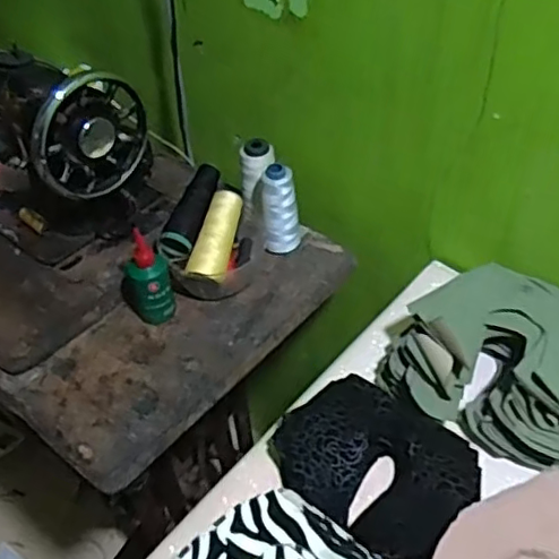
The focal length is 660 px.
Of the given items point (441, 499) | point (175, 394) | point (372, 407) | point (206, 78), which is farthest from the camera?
point (206, 78)

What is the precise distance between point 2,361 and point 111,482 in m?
0.179

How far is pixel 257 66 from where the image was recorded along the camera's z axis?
2.584ft

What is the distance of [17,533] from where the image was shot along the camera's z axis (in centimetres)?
130.1

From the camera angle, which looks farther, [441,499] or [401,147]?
[401,147]

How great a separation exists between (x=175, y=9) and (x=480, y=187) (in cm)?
41.9

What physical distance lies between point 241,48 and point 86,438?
0.472 metres

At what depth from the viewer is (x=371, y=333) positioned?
0.687m

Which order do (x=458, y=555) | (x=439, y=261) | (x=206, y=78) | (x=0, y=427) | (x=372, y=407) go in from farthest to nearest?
(x=0, y=427) > (x=206, y=78) > (x=439, y=261) > (x=372, y=407) > (x=458, y=555)

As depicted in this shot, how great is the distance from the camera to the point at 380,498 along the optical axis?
0.575m

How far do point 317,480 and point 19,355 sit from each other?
1.114ft

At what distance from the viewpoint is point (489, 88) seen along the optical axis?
1.959 feet

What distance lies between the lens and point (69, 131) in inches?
26.63

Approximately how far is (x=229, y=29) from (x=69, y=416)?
0.472 meters

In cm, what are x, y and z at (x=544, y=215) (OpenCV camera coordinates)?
(25.8, -6.2, 63.9)

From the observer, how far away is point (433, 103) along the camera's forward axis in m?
0.652

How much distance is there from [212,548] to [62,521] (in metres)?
0.908

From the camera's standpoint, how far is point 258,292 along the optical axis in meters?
0.760

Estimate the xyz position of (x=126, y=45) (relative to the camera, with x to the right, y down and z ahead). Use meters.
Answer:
(-0.213, -0.324, 0.921)

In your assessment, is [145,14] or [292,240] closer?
[292,240]

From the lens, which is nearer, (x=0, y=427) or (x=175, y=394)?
(x=175, y=394)

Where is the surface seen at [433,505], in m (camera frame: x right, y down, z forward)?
(0.126, 0.184, 0.543)

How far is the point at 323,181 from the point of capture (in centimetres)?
82.5
